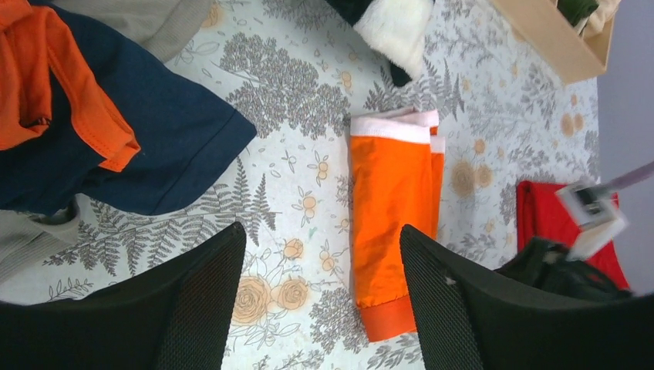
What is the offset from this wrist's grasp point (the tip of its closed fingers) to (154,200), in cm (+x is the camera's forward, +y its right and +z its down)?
(8.1, -12.0, -1.0)

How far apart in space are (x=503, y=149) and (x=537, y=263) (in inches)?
8.88

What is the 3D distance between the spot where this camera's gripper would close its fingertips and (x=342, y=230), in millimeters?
174

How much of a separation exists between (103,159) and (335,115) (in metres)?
0.20

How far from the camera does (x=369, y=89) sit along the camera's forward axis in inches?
13.60

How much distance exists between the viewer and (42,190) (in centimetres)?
17.6

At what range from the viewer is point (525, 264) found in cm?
28.5

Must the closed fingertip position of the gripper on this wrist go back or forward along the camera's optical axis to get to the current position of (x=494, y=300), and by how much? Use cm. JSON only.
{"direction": "back", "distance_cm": 8.1}

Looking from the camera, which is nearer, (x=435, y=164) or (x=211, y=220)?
(x=211, y=220)

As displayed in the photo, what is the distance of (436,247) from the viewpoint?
0.11 metres

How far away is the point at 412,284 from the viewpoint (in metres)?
0.13

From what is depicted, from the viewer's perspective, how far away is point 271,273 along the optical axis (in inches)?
11.19

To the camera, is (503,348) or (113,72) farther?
(113,72)

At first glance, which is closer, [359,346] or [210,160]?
[210,160]

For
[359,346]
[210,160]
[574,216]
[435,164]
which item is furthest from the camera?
[435,164]

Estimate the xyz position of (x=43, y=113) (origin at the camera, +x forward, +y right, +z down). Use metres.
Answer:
(0.167, -0.145, -0.038)

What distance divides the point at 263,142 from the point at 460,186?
252mm

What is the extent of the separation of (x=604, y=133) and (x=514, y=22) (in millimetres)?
313

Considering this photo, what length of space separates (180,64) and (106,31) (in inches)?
2.37

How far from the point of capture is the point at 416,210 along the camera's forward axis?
0.33 metres

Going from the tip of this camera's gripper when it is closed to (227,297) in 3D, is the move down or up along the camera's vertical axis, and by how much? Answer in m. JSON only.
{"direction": "down", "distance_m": 0.021}

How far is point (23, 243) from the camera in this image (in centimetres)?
19.6

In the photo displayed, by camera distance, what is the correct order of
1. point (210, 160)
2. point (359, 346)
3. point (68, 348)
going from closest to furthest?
1. point (68, 348)
2. point (210, 160)
3. point (359, 346)

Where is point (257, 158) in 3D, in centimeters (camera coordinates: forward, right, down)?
(28.3, -6.1, -2.6)

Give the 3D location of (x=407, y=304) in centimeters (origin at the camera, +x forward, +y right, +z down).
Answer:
(31.5, 7.5, 11.0)

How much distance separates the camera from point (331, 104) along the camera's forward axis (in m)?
0.32

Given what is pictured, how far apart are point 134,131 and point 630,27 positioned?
82.5 cm
